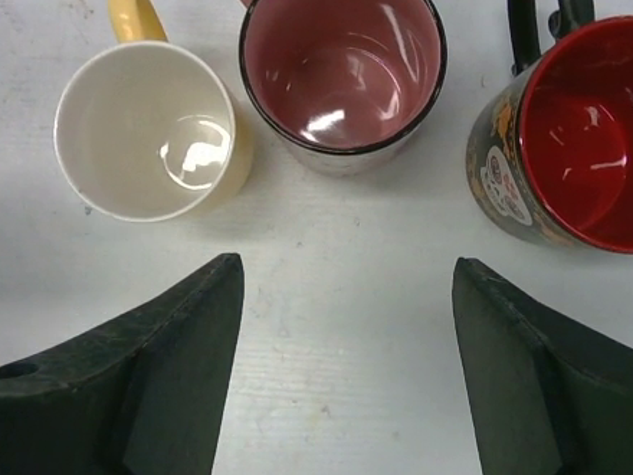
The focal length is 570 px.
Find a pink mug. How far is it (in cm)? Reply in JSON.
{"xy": [343, 48], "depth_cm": 33.5}
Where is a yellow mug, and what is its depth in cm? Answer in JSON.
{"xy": [154, 144], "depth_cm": 33.9}
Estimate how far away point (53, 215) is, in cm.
34.3
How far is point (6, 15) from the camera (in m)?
0.347
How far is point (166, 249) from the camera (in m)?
0.343
